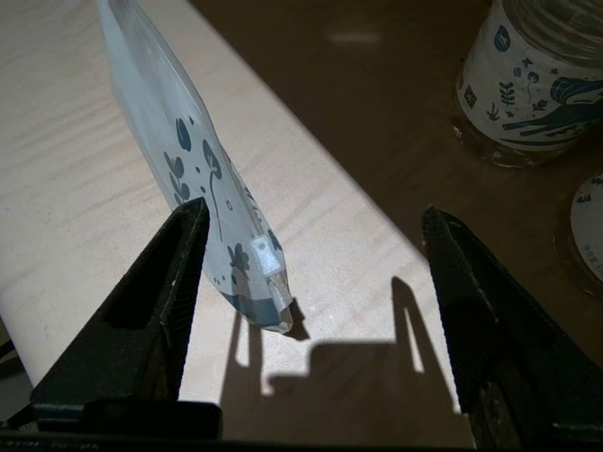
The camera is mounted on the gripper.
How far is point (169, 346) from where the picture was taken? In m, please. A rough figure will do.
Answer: 0.08 metres
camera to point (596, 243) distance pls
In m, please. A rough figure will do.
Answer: 0.18 metres
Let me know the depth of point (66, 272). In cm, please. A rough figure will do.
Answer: 21 centimetres
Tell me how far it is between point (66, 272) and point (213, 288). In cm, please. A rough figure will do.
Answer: 8 centimetres
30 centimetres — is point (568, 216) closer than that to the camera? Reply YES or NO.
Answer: YES
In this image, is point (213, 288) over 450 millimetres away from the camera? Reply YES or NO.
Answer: NO
